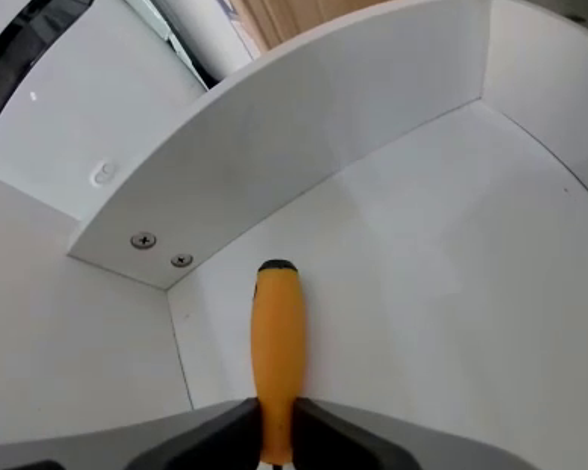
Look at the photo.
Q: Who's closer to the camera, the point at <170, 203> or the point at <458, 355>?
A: The point at <458, 355>
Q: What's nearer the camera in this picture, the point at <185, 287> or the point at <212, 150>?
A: The point at <212, 150>
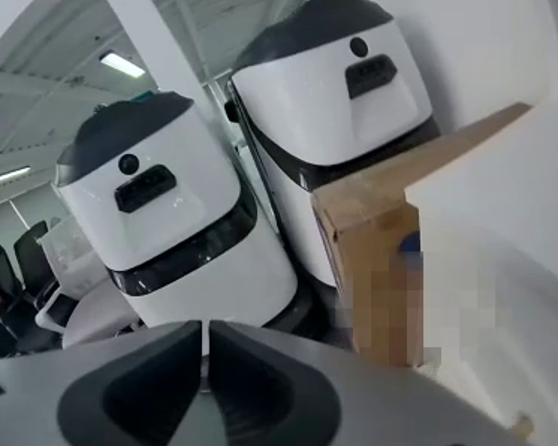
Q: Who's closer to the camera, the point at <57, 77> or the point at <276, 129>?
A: The point at <276, 129>
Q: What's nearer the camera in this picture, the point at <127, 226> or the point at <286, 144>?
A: The point at <127, 226>
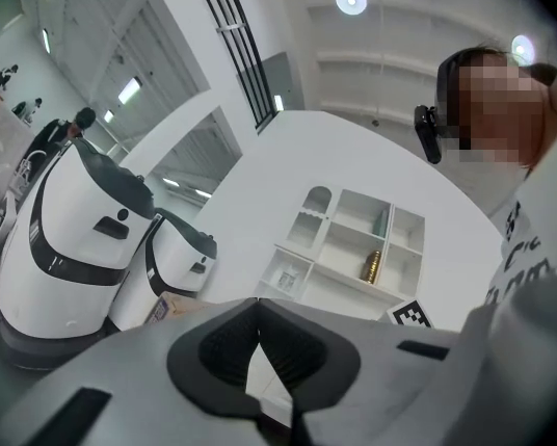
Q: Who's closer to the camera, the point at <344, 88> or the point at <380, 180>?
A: The point at <380, 180>
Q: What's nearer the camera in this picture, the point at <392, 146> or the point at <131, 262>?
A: The point at <131, 262>
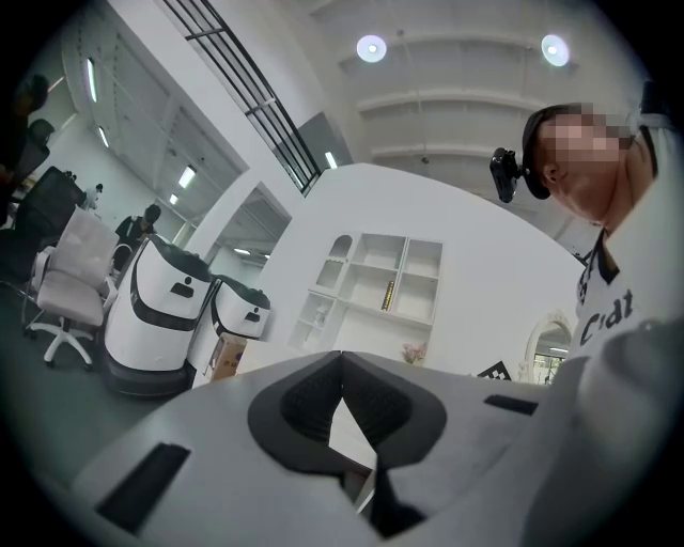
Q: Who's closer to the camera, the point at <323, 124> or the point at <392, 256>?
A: The point at <392, 256>
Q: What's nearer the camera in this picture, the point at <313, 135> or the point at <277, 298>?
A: The point at <277, 298>
